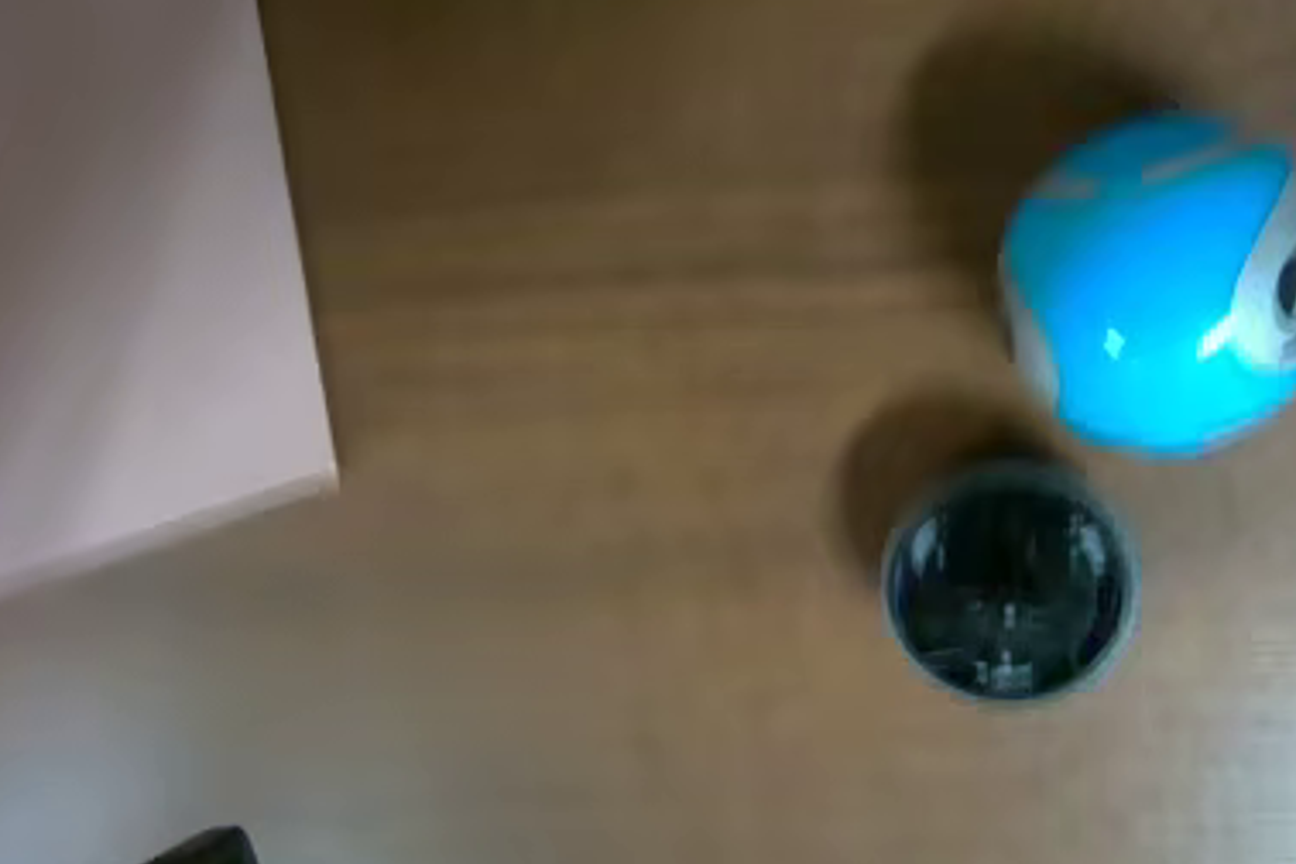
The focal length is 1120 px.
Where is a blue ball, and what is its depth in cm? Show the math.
Pixel: (1174, 265)
Opposite edges: (1066, 154), (1277, 407)
Apparent size = sqrt((1277 - 1066)**2 + (407 - 154)**2) = 329 px
True size ~ 5.7 cm
Depth = focal length * true size / apparent size = 1120 * 5.7 / 329 = 19.4 cm
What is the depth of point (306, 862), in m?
0.294
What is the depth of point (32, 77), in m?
0.183
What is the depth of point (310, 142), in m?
0.257
